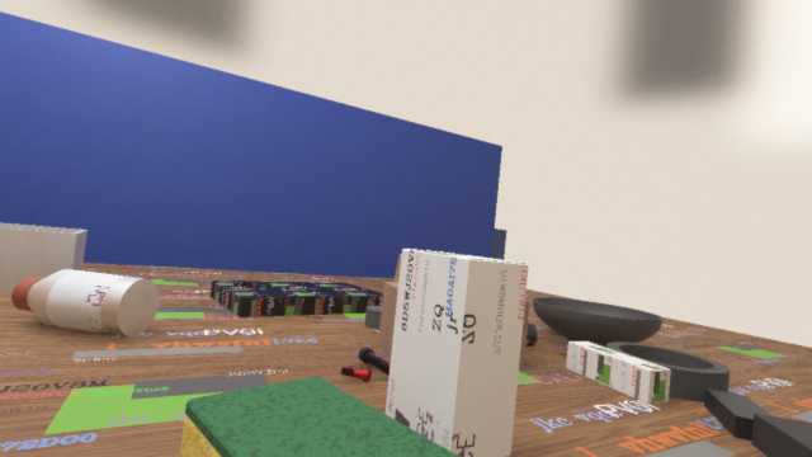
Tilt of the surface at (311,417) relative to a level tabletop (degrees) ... 0
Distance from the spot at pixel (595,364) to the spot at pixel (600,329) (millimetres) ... 121
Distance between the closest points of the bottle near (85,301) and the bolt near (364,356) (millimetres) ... 195
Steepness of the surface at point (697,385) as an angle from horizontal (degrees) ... 90
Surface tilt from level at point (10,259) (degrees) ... 90
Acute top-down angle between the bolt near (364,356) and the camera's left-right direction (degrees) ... 57
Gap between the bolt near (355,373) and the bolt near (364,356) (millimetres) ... 12
